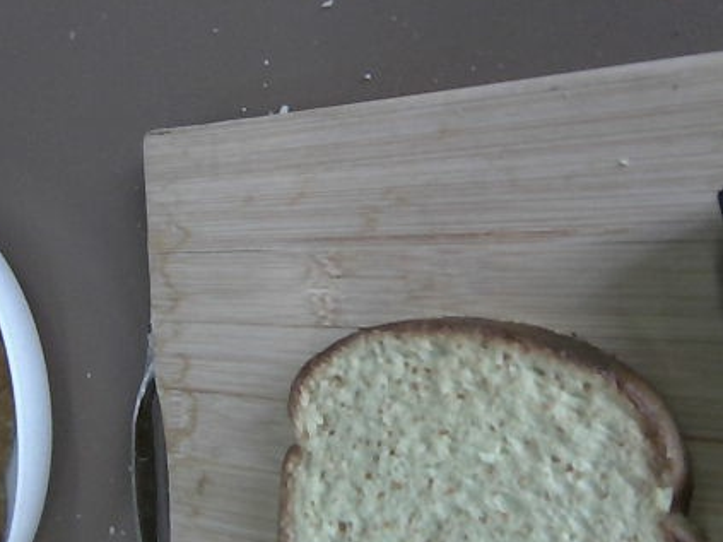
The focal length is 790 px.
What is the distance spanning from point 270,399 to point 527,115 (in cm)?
11.4

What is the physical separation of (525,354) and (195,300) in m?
0.121

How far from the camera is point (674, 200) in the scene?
175 millimetres

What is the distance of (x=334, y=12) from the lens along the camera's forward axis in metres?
0.246

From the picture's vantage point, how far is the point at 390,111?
0.216 meters

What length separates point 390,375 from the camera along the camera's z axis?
0.197 meters

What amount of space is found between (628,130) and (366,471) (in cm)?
10.5

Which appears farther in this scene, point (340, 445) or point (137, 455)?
point (137, 455)

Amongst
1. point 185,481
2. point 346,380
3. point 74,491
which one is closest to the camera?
point 346,380

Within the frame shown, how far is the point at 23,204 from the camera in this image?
334 mm

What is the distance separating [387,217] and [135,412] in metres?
0.130

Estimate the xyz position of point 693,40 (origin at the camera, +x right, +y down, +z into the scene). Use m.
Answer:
(0.081, -0.056, 0.188)

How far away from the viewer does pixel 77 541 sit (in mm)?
322

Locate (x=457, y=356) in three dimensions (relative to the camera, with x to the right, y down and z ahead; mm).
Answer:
(23, 20, 187)

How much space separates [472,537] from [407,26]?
143mm

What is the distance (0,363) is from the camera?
321 millimetres

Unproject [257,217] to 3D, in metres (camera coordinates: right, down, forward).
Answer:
(-0.031, -0.016, 0.242)

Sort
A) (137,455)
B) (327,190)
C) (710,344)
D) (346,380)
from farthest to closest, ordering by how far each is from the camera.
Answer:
(137,455) → (327,190) → (346,380) → (710,344)

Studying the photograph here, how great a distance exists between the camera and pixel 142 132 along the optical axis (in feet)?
0.966

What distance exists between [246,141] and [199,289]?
0.050m

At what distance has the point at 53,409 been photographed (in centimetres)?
32.7

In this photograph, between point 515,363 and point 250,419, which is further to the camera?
point 250,419

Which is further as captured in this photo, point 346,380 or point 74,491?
point 74,491
